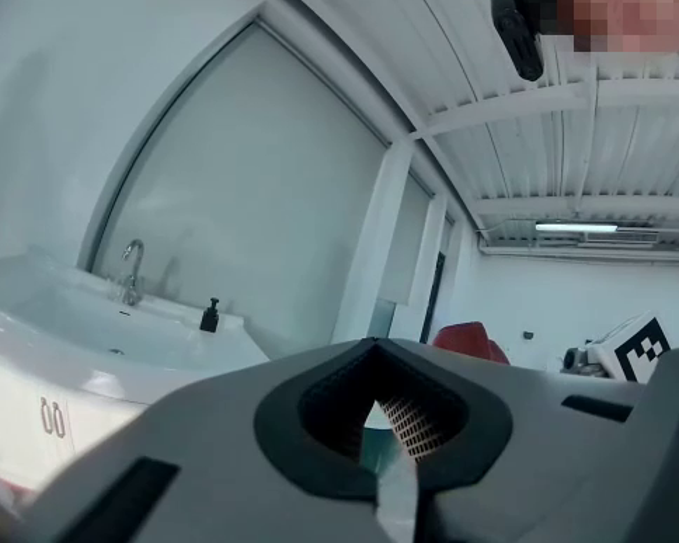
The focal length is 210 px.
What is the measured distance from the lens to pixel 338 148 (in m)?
1.56

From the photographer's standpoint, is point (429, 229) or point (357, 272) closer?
point (357, 272)

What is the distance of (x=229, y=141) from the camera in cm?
103.5

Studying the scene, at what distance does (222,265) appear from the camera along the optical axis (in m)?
1.14

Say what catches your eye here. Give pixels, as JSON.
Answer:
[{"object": "chrome tap", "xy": [132, 270]}]

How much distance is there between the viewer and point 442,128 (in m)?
1.65

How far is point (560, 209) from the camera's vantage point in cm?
202.2

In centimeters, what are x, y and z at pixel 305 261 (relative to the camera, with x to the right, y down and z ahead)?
(-24.2, -6.7, 149.4)

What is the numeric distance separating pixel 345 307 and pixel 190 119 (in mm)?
1653

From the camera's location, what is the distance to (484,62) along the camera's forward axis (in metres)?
0.95

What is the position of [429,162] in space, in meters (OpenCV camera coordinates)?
(1.084, -1.328, 2.197)

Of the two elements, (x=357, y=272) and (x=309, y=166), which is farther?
(x=357, y=272)

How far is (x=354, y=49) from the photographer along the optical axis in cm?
110.8

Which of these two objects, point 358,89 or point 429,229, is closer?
point 358,89

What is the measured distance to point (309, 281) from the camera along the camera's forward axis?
5.046ft

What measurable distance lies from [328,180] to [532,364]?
16.049ft

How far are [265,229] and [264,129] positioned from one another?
641 mm

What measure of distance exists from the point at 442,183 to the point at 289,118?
2166 millimetres
